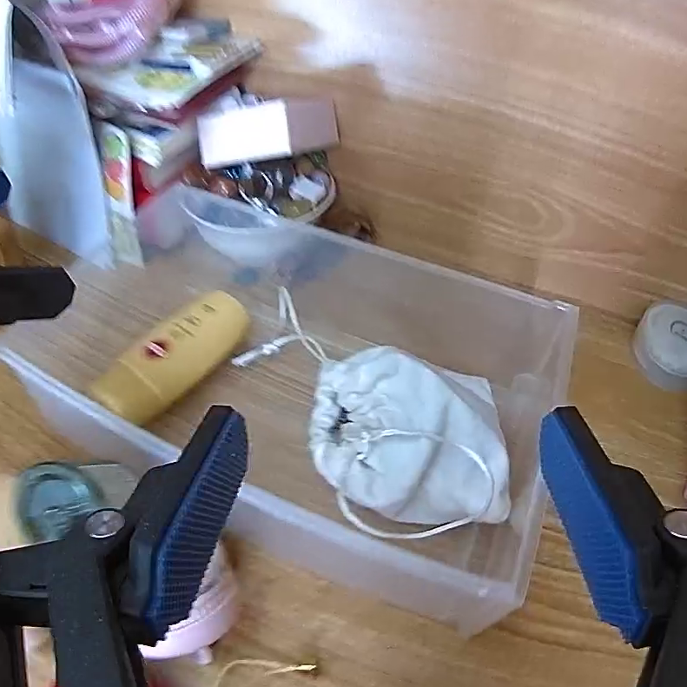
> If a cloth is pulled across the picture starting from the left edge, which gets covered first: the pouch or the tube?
the tube
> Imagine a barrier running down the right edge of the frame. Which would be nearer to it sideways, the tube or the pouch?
the pouch
